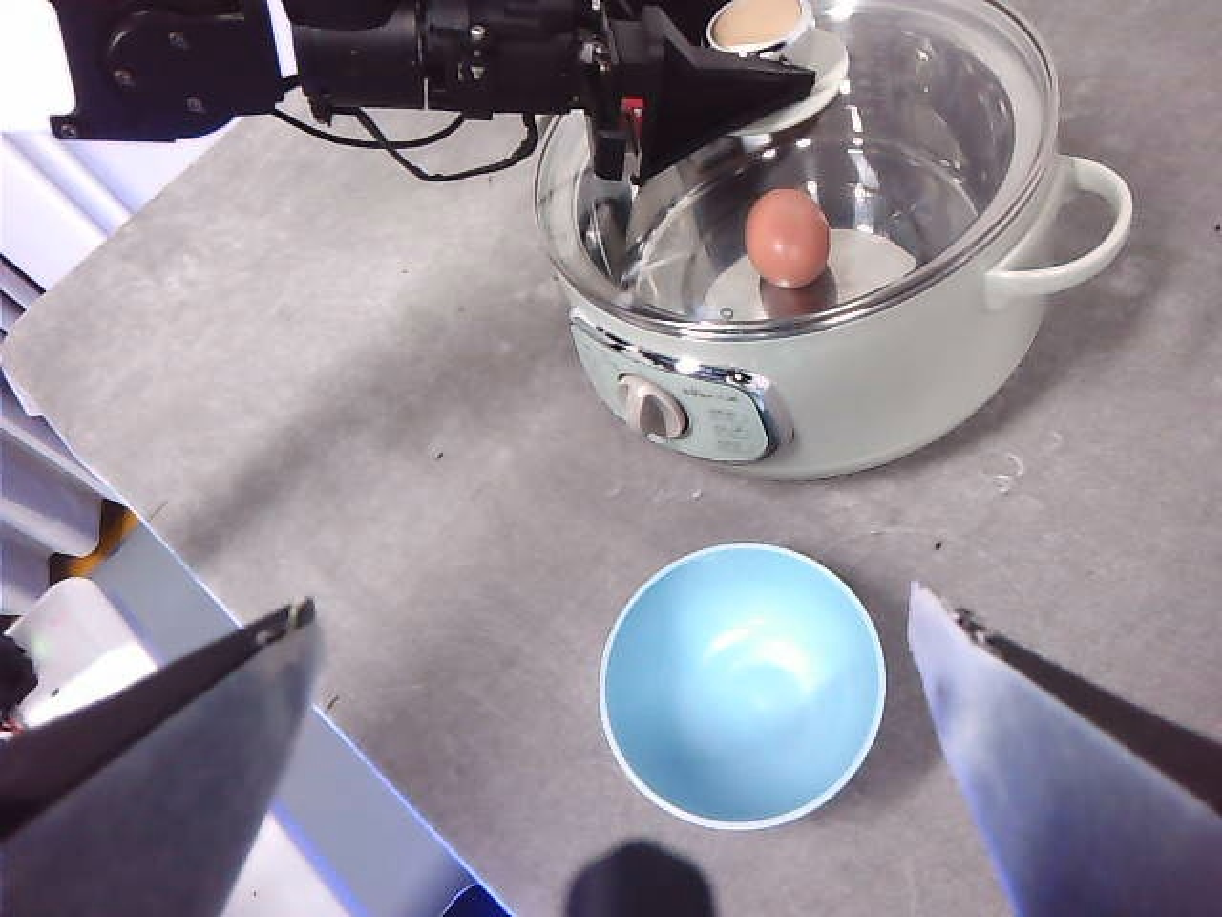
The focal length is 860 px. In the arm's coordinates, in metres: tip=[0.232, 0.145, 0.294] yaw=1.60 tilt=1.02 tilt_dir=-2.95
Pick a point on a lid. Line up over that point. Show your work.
Lid: pixel (915, 136)
Spot straight below the gripper: (787, 911)
Gap right in the image: about 0.109 m
Gap up in the image: about 0.345 m
Image right, in the arm's axes = (cos(yaw), sin(yaw)) = (cos(1.60), sin(1.60)) = (-0.029, 1.000)
Image up, in the arm's axes = (-sin(yaw), cos(yaw)) = (-1.000, -0.029)
Move = gap right * image right + gap up * image up = 0.109 * (-0.029, 1.000) + 0.345 * (-1.000, -0.029) = (-0.348, 0.099) m
Target = tip + move = (0.232, 0.145) + (-0.348, 0.099) = (-0.116, 0.244) m
Length of the move = sqrt((-0.348)^2 + 0.099^2) = 0.362 m
Lined up to begin with (within 0.02 m)? 0.362 >= 0.02, so no
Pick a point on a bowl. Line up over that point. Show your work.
Bowl: pixel (745, 682)
Spot straight below the gripper: (787, 911)
Gap right in the image: about -0.009 m
Gap up in the image: about 0.093 m
Image right, in the arm's axes = (cos(yaw), sin(yaw)) = (cos(1.60), sin(1.60)) = (-0.029, 1.000)
Image up, in the arm's axes = (-sin(yaw), cos(yaw)) = (-1.000, -0.029)
Move = gap right * image right + gap up * image up = -0.009 * (-0.029, 1.000) + 0.093 * (-1.000, -0.029) = (-0.093, -0.012) m
Target = tip + move = (0.232, 0.145) + (-0.093, -0.012) = (0.139, 0.133) m
Length of the move = sqrt((-0.093)^2 + (-0.012)^2) = 0.094 m
Lined up to begin with (within 0.02 m)? 0.094 >= 0.02, so no
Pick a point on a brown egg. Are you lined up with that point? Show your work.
Brown egg: pixel (789, 237)
Spot straight below the gripper: (787, 911)
Gap right in the image: about 0.038 m
Gap up in the image: about 0.287 m
Image right, in the arm's axes = (cos(yaw), sin(yaw)) = (cos(1.60), sin(1.60)) = (-0.029, 1.000)
Image up, in the arm's axes = (-sin(yaw), cos(yaw)) = (-1.000, -0.029)
Move = gap right * image right + gap up * image up = 0.038 * (-0.029, 1.000) + 0.287 * (-1.000, -0.029) = (-0.288, 0.030) m
Target = tip + move = (0.232, 0.145) + (-0.288, 0.030) = (-0.056, 0.175) m
Length of the move = sqrt((-0.288)^2 + 0.030^2) = 0.290 m
Lined up (within 0.02 m)? 0.290 >= 0.02, so no
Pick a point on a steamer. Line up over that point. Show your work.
Steamer: pixel (842, 411)
Spot straight below the gripper: (787, 911)
Gap right in the image: about 0.050 m
Gap up in the image: about 0.183 m
Image right, in the arm's axes = (cos(yaw), sin(yaw)) = (cos(1.60), sin(1.60)) = (-0.029, 1.000)
Image up, in the arm's axes = (-sin(yaw), cos(yaw)) = (-1.000, -0.029)
Move = gap right * image right + gap up * image up = 0.050 * (-0.029, 1.000) + 0.183 * (-1.000, -0.029) = (-0.184, 0.045) m
Target = tip + move = (0.232, 0.145) + (-0.184, 0.045) = (0.048, 0.190) m
Length of the move = sqrt((-0.184)^2 + 0.045^2) = 0.189 m
Lined up to begin with (within 0.02 m)? 0.189 >= 0.02, so no
